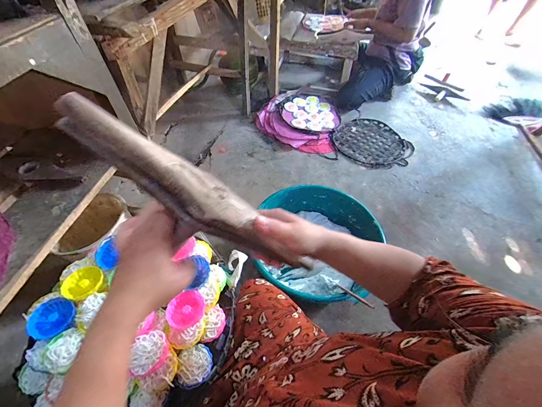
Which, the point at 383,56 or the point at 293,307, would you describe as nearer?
the point at 293,307

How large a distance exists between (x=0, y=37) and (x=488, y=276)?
138.6cm

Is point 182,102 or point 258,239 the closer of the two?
point 258,239

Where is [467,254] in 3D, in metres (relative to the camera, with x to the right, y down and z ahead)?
(0.736, 0.191, 0.952)

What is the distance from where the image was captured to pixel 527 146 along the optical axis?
1175mm

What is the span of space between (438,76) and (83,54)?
1.719 metres

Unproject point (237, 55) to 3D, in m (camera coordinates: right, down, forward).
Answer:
(-0.183, -0.813, 1.391)

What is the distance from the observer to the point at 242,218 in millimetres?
288

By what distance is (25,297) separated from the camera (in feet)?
2.832

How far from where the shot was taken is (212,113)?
1577 mm

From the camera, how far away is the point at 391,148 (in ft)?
4.422

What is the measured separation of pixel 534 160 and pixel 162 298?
166.0cm

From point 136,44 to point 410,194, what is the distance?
1141 mm

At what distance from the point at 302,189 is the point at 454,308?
715 mm

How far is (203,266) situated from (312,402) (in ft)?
0.917

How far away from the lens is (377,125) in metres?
1.497

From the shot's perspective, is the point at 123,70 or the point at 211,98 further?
the point at 211,98

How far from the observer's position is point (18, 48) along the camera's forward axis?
36.4 centimetres

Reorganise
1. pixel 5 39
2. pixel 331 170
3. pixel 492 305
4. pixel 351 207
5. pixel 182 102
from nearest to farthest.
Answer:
pixel 492 305, pixel 5 39, pixel 351 207, pixel 331 170, pixel 182 102

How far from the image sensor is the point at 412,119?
1519mm

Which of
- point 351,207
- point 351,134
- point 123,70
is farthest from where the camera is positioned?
point 351,134

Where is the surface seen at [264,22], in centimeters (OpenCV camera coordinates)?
(-3.9, -101.4, 142.2)

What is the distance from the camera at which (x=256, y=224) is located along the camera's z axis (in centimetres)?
29.1
